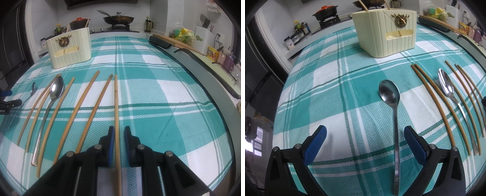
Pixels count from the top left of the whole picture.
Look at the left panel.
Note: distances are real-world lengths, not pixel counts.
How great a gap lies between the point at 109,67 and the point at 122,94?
4.64 inches

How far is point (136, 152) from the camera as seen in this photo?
2.81 inches

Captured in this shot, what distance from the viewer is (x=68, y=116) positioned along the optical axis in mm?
139

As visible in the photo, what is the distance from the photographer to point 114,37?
1.887ft

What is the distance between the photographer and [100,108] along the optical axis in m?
0.151

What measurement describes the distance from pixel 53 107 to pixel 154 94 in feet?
0.658

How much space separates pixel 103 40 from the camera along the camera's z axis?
0.539 metres

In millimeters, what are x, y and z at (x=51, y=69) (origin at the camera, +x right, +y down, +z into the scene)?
(-264, -134, 272)

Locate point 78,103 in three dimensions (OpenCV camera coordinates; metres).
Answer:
(-0.071, -0.001, 0.153)

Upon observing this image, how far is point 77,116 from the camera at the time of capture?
0.141 m

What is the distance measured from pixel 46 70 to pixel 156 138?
432 millimetres

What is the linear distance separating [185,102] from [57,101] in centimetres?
26.7

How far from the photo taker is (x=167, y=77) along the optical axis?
0.215 meters

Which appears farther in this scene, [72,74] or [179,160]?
[72,74]

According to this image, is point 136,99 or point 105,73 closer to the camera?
point 136,99

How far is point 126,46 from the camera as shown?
16.38 inches

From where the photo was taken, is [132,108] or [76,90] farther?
[76,90]
